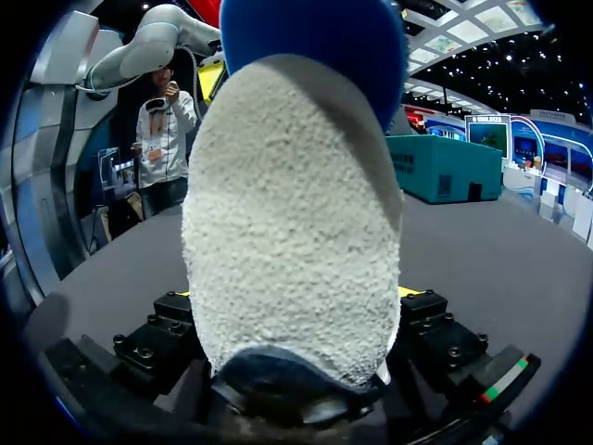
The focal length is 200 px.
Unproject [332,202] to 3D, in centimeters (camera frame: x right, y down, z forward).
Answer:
(0.7, -0.3, 4.6)

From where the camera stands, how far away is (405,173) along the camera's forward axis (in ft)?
1.416

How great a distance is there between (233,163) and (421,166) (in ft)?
1.407

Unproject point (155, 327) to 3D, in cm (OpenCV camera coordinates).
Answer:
(-5.7, 4.4, 5.1)

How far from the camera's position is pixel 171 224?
306 millimetres

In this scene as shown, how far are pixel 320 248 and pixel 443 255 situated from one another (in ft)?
0.662

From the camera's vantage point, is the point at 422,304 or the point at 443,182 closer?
the point at 422,304

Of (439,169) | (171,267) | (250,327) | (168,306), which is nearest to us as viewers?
(250,327)

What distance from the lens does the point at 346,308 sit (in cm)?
4.3

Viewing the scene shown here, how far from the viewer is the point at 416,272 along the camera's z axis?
0.510 feet

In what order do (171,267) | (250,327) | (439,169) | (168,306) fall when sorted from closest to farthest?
(250,327), (168,306), (171,267), (439,169)

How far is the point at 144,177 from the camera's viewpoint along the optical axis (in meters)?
0.940

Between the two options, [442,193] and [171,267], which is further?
[442,193]

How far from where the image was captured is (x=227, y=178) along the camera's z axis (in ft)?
0.157

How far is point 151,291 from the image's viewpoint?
0.136m

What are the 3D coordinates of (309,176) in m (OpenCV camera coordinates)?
(0.002, -0.009, 0.046)

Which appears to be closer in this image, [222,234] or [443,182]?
[222,234]

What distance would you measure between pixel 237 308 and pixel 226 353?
0.015 m

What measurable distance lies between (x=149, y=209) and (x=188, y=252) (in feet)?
4.363

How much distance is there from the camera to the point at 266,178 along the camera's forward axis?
46mm

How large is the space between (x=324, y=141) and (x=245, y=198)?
0.024 m

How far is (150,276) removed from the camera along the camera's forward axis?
0.158m

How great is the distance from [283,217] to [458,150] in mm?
437
